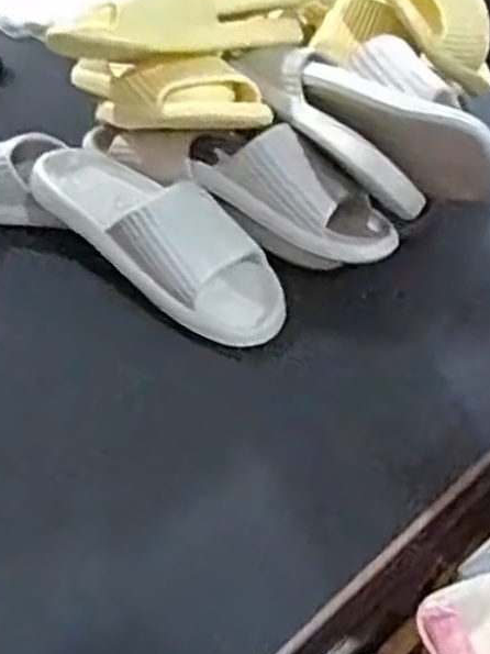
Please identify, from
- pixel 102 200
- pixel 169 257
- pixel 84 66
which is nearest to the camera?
pixel 169 257

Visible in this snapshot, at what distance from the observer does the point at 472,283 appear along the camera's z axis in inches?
28.24

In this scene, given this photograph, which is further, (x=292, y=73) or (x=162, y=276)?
(x=292, y=73)

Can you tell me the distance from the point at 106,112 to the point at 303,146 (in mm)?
215

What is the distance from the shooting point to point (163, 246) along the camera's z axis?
65.1 centimetres

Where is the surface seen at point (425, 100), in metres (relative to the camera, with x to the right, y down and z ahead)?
(0.130, -0.164, 0.620)

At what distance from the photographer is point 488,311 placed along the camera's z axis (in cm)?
68.8

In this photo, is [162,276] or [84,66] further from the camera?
[84,66]

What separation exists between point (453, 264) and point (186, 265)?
237 mm

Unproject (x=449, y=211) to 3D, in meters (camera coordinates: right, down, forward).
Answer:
(0.187, -0.106, 0.785)

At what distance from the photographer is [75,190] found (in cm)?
72.6

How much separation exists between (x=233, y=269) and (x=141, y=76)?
193mm

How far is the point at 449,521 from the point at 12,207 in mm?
453

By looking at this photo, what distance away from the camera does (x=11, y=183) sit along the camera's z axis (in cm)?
74.5

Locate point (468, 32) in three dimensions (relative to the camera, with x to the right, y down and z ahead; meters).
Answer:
(0.218, -0.289, 0.842)

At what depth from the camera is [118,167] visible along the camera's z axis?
30.08 inches

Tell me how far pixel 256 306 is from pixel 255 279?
29mm

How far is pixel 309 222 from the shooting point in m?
0.702

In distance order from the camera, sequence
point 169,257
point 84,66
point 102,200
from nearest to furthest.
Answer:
point 169,257, point 102,200, point 84,66

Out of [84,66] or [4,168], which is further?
[84,66]

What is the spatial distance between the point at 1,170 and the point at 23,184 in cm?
2.2

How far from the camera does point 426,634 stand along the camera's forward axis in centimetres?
51.6

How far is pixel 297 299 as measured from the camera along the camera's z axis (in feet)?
2.281
